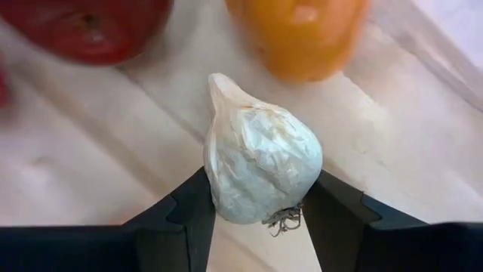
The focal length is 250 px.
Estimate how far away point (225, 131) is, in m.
0.081
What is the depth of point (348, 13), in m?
0.093
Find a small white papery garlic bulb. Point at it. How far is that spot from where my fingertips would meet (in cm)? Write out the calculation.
Where the fingertips would meet: pixel (264, 176), depth: about 10.9 cm
Small white papery garlic bulb: pixel (259, 170), depth: about 7.8 cm
Forward = object depth - fingertip depth = 7.8 - 10.9 = -3.1 cm
Right of the fingertips: about -0.4 cm
Down from the fingertips: about -0.7 cm
Total distance = sqrt(forward^2 + right^2 + down^2) = sqrt((-3.1)^2 + (-0.4)^2 + (-0.7)^2) = 3.2 cm
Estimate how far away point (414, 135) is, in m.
0.149
